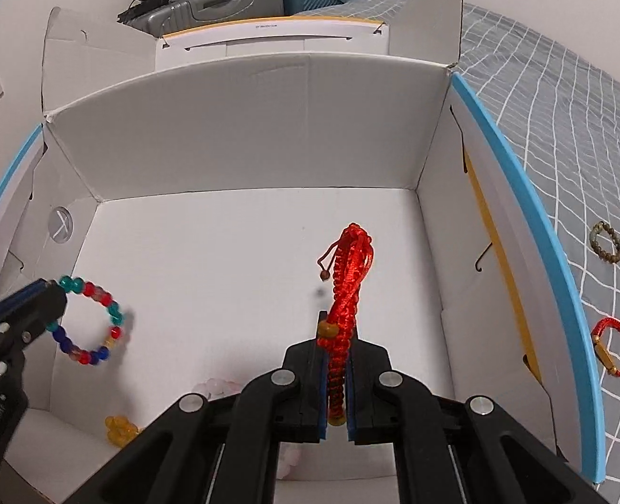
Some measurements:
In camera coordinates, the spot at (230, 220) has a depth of 9.3 inches.
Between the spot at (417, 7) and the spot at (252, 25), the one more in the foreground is the spot at (417, 7).
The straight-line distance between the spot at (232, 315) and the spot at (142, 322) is 3.0 inches.
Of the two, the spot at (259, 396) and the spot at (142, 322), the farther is the spot at (142, 322).
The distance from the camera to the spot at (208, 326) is 7.5 inches.
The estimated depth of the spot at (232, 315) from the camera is 7.7 inches.
